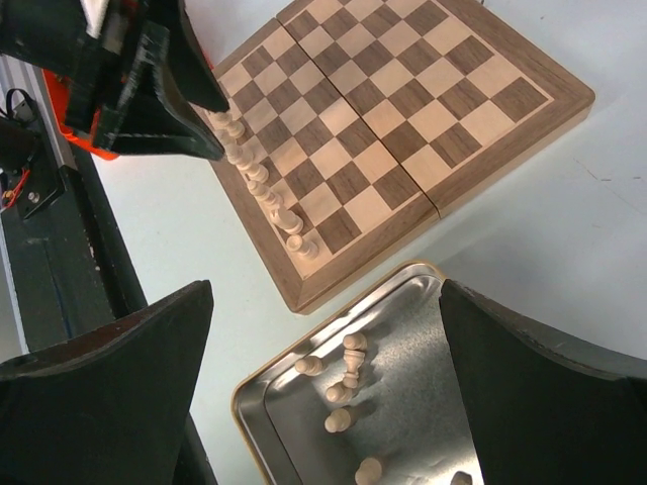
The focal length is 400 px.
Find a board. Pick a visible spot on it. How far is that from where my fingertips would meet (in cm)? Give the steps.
Where the fingertips would meet: pixel (324, 289), depth ≈ 14.9 cm
Board: pixel (382, 110), depth ≈ 34.6 cm
Forward = object depth - fingertip depth = 34.6 - 14.9 = 19.7 cm
Right of the fingertips ≈ 4.9 cm
Down from the fingertips ≈ -13.5 cm
Total distance = √(forward² + right² + down²) = √(19.7² + 4.9² + (-13.5)²) = 24.4 cm
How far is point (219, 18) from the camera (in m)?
0.492
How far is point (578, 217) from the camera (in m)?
0.293
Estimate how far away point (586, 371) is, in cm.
6.7
